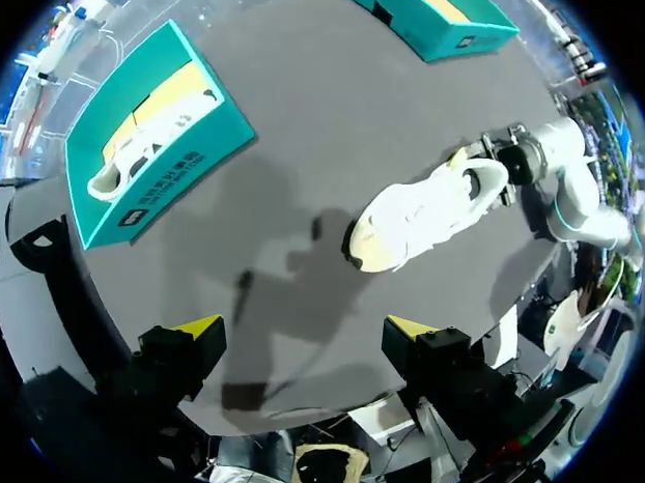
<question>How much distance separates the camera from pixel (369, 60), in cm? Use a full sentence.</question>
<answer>In camera coordinates, pixel (369, 60) has a depth of 31.4 cm.</answer>
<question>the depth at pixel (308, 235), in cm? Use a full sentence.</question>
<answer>The camera sees pixel (308, 235) at a depth of 36.1 cm.</answer>
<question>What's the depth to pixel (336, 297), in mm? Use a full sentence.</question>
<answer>Relative to the camera, pixel (336, 297) sits at a depth of 377 mm.</answer>
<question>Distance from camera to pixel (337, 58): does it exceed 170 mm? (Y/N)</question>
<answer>Y</answer>
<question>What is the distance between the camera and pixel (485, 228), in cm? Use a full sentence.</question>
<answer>In this image, the depth of pixel (485, 228) is roughly 36.4 cm.</answer>
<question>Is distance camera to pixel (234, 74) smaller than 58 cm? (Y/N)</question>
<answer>Y</answer>
